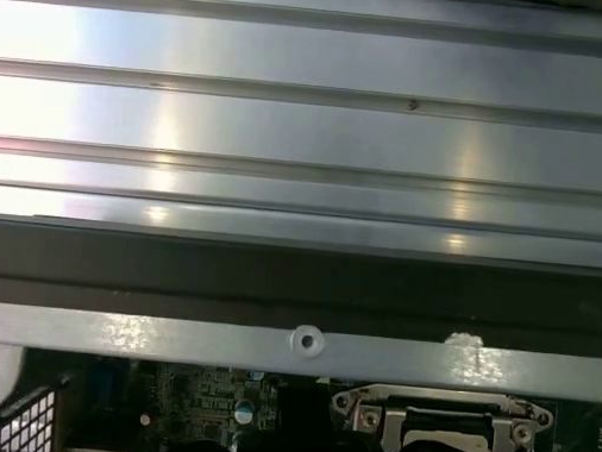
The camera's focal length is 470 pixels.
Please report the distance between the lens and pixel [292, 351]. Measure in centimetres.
6.9cm
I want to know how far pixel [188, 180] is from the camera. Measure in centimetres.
24.0cm
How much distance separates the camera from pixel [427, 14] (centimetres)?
24.6cm
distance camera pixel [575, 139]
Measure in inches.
10.0in
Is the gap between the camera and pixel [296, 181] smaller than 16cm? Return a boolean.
false
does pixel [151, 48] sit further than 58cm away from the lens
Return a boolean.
false
